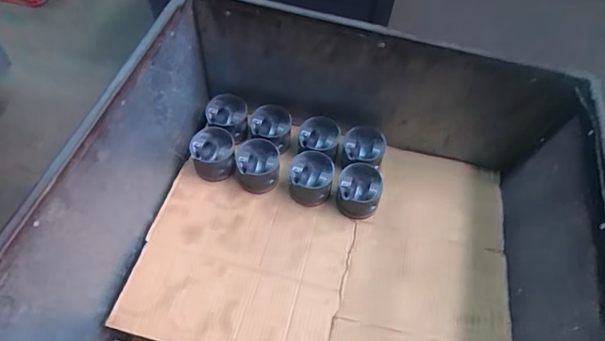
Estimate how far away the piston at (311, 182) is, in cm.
84.2
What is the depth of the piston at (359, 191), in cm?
83.0
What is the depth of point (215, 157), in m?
0.829
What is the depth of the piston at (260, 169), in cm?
86.0
